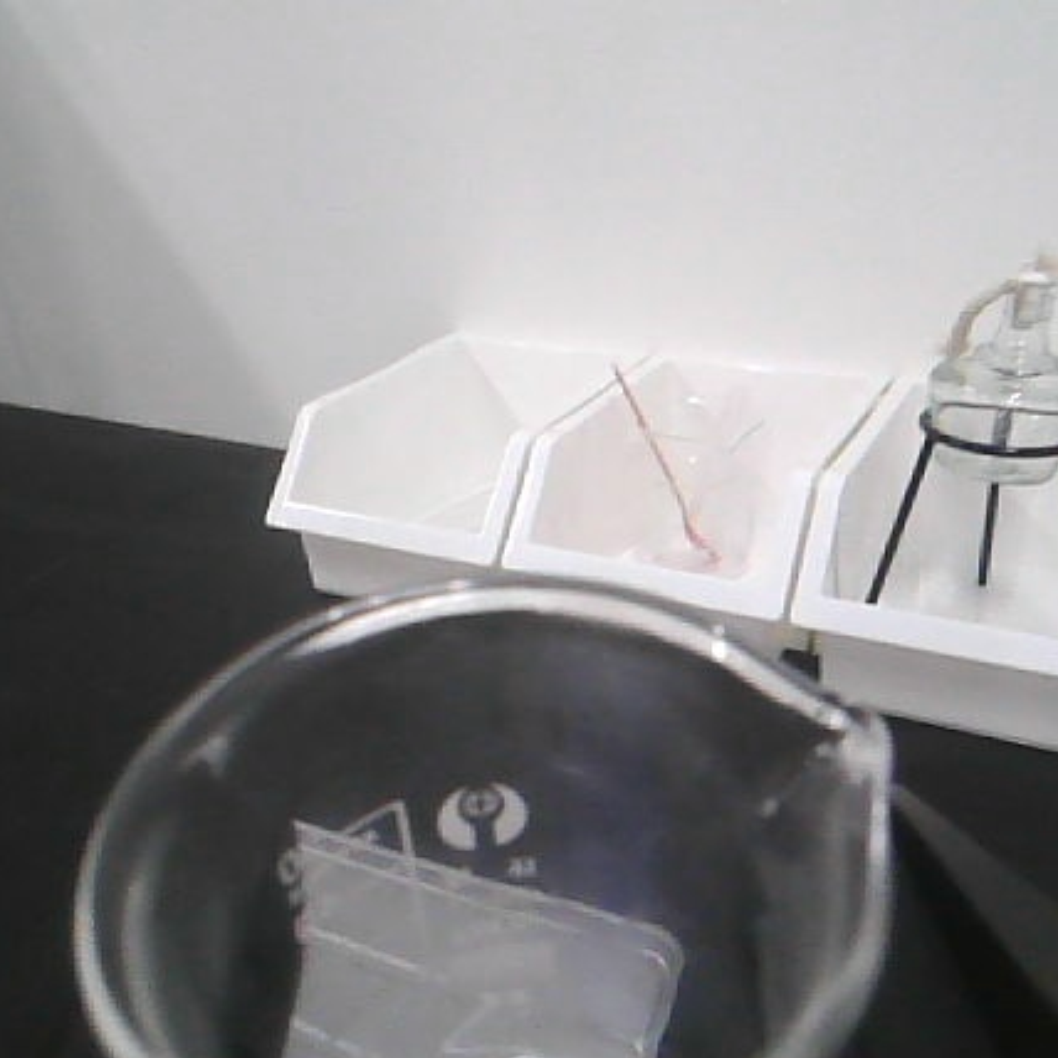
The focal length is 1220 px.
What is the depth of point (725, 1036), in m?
0.11
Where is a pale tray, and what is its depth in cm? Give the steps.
Position in the image: (478, 1014)
Edges: (300, 996), (659, 1036)
Span in pixels = √((659 − 300)² + (1036 − 996)²) = 361 px
Actual span ≈ 3.4 cm
Depth = focal length × actual span / span in pixels = 1220 × 3.4 / 361 = 11.5 cm
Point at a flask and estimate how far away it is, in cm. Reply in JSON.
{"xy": [1007, 381], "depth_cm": 59.7}
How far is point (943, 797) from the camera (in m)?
0.55
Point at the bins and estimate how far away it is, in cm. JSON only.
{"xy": [723, 530], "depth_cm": 74.7}
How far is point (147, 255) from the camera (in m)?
0.99
